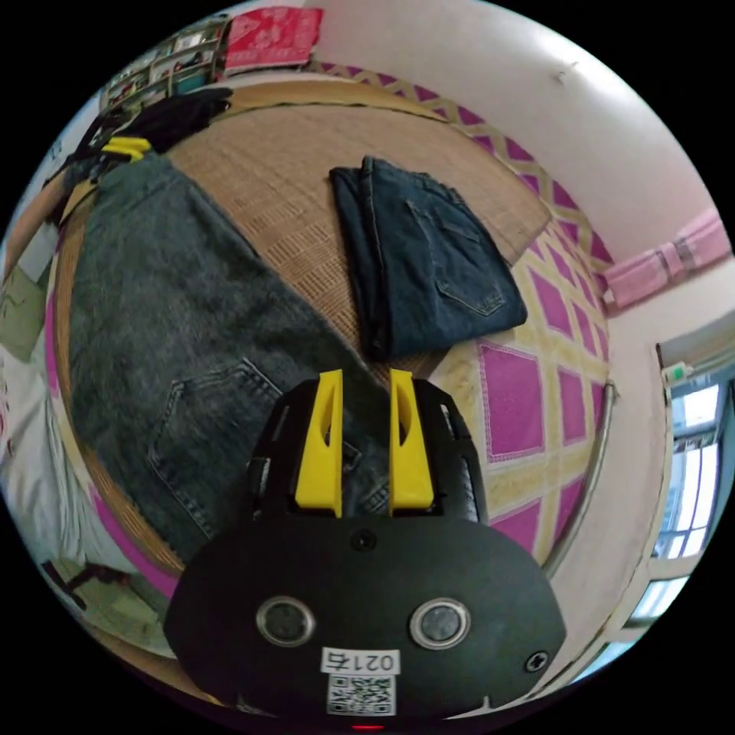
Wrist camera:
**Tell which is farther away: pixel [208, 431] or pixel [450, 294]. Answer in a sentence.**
Pixel [450, 294] is deeper.

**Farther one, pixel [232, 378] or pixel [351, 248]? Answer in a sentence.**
My answer is pixel [351, 248].

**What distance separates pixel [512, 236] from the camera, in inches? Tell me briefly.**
Looks like 19.5 inches.

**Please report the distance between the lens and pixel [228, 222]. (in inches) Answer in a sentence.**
Pixel [228, 222] sits about 8.6 inches away.

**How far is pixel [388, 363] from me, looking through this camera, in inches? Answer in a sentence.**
Its depth is about 10.2 inches.

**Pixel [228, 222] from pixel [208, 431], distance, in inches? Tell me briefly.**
Roughly 10.7 inches in a straight line.

